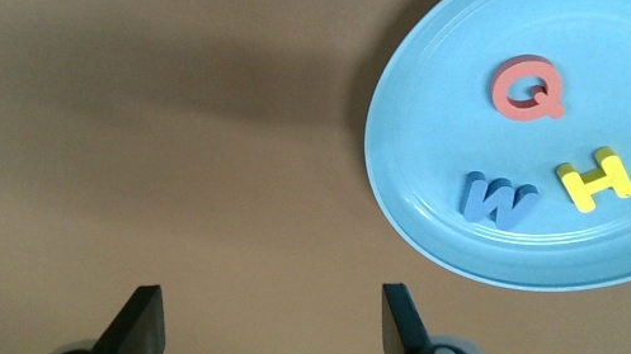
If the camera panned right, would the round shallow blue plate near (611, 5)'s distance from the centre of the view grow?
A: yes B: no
B
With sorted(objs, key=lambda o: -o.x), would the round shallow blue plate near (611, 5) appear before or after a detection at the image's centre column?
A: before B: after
A
